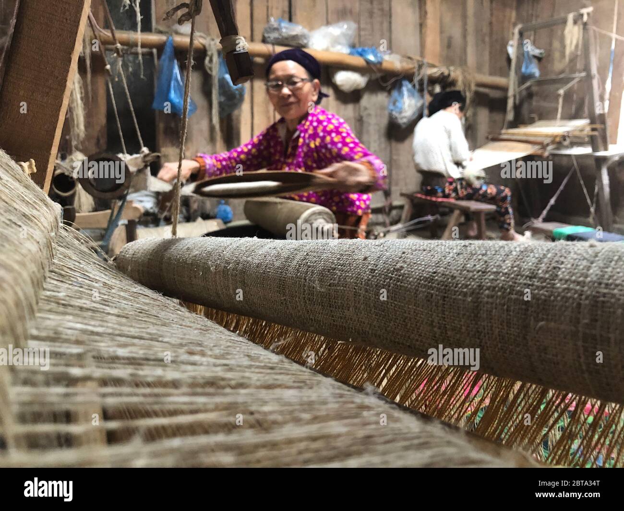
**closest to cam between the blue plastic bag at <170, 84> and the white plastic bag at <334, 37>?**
the blue plastic bag

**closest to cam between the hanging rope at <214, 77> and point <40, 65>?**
point <40, 65>

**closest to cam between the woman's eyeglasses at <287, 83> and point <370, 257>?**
point <370, 257>

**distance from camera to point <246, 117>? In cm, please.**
320.5cm

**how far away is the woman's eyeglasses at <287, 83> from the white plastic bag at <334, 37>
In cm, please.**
119.2cm

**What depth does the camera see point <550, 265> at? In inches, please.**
47.7in

